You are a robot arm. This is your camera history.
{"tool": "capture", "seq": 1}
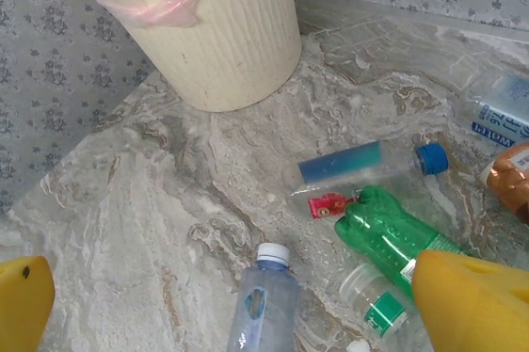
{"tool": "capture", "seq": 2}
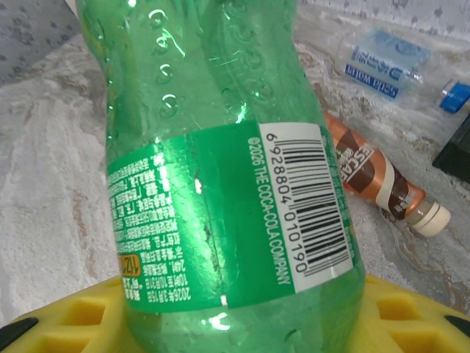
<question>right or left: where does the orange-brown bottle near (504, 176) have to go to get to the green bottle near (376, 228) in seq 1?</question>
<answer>left</answer>
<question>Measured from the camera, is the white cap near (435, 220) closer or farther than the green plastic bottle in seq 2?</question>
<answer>farther</answer>
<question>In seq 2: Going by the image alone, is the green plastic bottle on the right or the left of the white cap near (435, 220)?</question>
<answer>left</answer>
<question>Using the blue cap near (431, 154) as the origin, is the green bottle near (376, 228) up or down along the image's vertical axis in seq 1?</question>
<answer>down</answer>
